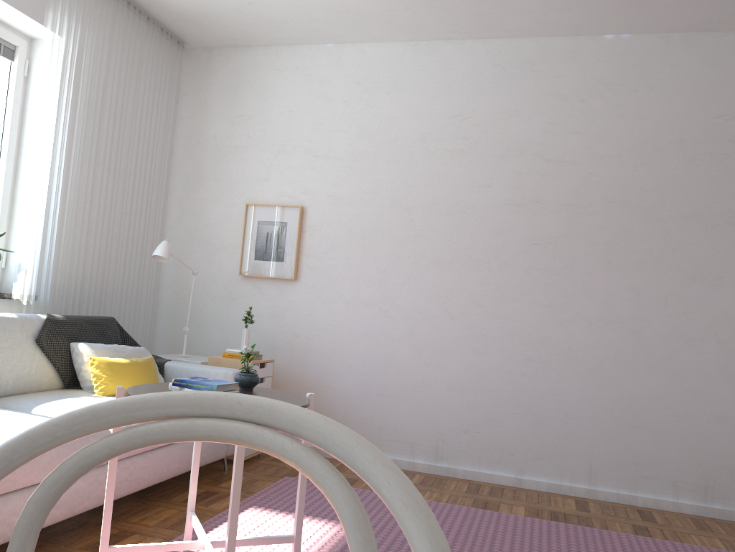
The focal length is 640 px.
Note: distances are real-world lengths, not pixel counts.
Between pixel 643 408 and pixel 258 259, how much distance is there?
2.72 meters

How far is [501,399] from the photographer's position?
4087mm

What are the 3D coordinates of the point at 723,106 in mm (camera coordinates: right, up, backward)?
(2157, 1090, -3852)

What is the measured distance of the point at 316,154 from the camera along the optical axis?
179 inches

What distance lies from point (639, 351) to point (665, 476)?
0.75 m

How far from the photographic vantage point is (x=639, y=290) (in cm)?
391

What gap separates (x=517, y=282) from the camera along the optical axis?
411 cm

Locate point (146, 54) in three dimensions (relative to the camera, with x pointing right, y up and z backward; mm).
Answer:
(-1506, 1587, -4343)

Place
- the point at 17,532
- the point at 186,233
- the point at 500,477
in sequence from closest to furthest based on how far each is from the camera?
the point at 17,532
the point at 500,477
the point at 186,233

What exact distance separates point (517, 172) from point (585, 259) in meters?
0.71

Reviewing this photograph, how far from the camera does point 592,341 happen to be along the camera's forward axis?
3.96 metres

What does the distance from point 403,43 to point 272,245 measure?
168 centimetres

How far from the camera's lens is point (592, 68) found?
407 cm

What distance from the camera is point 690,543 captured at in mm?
3197

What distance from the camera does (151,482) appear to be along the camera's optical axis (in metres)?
2.94

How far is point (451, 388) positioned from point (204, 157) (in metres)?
2.50

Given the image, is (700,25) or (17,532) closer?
(17,532)

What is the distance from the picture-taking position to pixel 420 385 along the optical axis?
13.9 ft

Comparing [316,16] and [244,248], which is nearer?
[316,16]

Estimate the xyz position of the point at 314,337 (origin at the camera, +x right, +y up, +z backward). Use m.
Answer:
(-0.37, -0.35, -4.46)

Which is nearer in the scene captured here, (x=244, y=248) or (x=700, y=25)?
(x=700, y=25)

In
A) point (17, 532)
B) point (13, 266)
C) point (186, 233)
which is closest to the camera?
point (17, 532)

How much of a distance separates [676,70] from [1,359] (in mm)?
4110
